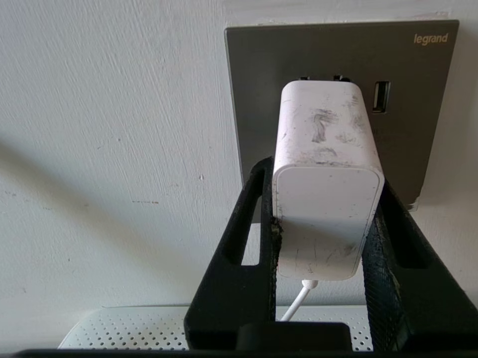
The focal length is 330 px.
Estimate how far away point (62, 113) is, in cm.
13.6
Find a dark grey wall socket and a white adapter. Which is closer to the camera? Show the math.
Dark grey wall socket: pixel (389, 56), depth ≈ 12.2 cm
White adapter: pixel (327, 183), depth ≈ 9.0 cm
Compare the depths: 9.0 < 12.2
Closer: white adapter
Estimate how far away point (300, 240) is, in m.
0.11
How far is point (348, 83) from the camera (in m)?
0.12
